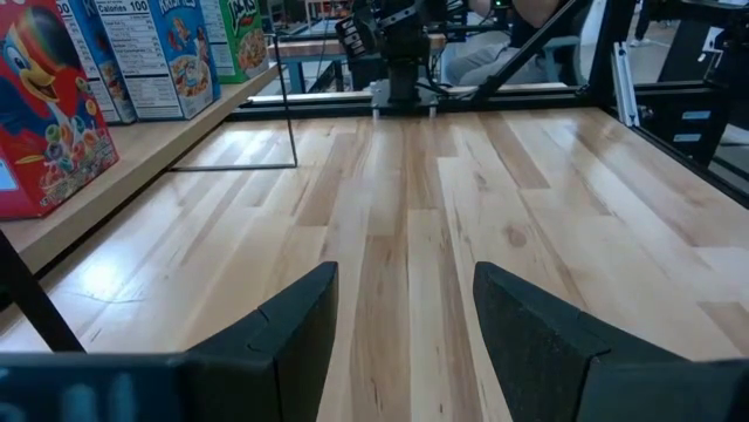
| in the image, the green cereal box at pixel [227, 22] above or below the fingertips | above |
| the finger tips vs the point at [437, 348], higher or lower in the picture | higher |
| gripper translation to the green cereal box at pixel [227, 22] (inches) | 6.2 to the left, 4.1 up, 12.2 forward |
